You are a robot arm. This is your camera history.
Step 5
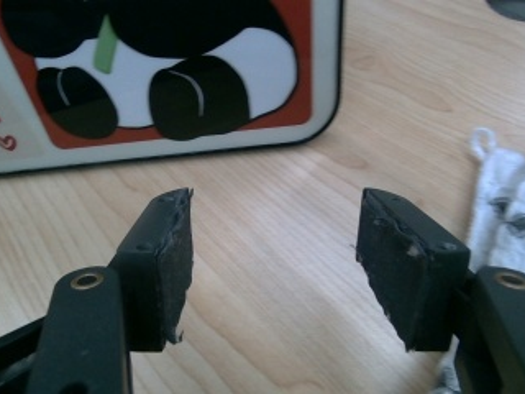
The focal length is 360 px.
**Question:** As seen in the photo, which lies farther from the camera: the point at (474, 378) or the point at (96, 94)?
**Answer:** The point at (96, 94) is more distant.

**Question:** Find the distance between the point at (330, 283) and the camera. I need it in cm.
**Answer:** It's roughly 16.6 cm from the lens.

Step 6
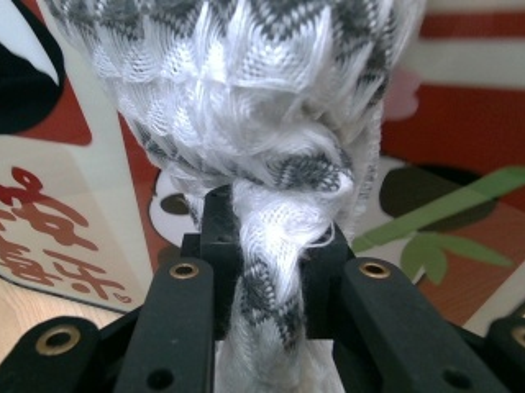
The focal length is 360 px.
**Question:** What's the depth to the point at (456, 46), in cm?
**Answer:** Depth: 8.1 cm.

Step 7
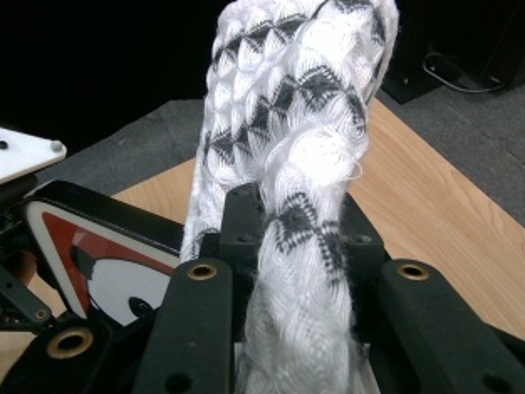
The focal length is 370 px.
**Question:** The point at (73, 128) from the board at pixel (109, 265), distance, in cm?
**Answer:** Just about 123.6 cm.

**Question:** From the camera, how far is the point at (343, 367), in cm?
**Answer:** Its depth is about 6.8 cm.

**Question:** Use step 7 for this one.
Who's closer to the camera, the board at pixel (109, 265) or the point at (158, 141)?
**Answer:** It looks like the board at pixel (109, 265) is nearer.

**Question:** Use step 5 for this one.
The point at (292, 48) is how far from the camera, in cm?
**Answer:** It's 15.9 cm away.

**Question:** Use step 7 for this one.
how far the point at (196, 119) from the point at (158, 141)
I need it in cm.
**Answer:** Looks like 16.9 cm.

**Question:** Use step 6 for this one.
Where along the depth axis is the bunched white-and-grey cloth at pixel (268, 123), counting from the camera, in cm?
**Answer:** Approximately 7.0 cm.

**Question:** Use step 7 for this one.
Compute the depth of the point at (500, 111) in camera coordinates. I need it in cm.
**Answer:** Depth: 134.2 cm.

